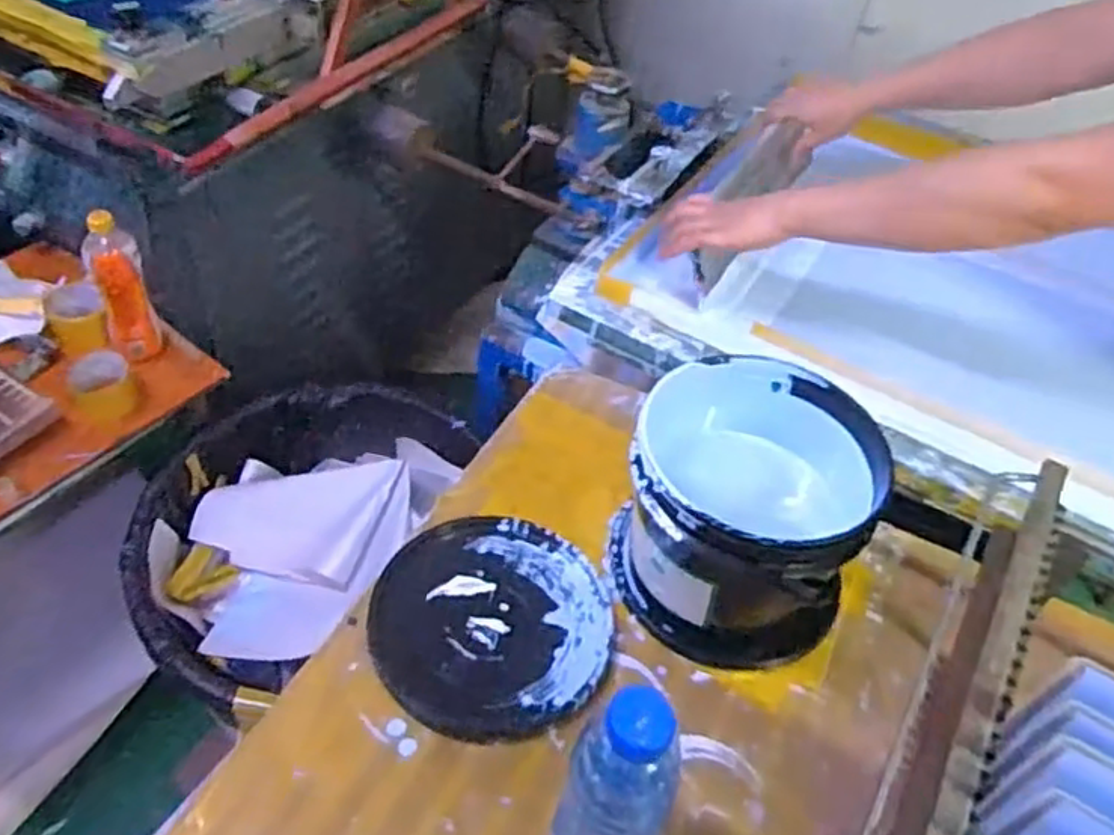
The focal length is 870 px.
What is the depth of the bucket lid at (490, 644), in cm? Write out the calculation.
Edges: (365, 630), (615, 630)
Real size ~ 22.3 cm
Apparent size = 615 - 365 = 250 px
Depth = focal length * real size / apparent size = 870 * 22.3 / 250 = 77.6 cm
